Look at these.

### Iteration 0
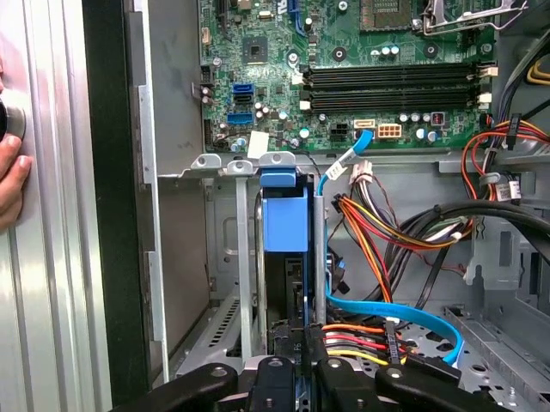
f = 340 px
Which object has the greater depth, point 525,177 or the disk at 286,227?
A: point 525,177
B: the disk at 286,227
A
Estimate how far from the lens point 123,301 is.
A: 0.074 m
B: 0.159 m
B

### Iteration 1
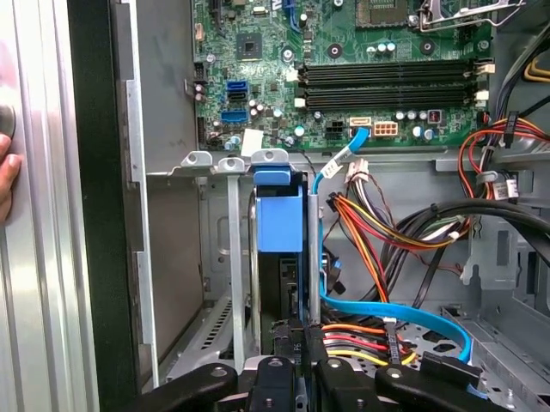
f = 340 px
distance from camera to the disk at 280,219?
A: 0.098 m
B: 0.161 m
B
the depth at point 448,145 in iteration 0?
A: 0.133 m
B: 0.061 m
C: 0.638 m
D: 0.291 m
D
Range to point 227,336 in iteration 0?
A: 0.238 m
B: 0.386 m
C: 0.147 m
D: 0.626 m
A
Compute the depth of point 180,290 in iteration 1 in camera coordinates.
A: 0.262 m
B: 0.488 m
A
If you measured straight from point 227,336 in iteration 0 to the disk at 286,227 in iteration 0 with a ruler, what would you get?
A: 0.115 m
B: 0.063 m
A
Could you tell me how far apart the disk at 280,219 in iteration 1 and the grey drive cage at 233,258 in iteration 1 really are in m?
0.031 m
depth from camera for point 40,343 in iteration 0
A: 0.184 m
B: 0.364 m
B
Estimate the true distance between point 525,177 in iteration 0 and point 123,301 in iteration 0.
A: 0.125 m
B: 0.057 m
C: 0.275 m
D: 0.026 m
C
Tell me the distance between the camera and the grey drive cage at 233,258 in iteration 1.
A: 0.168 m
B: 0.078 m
A
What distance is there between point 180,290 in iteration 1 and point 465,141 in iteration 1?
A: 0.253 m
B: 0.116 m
A
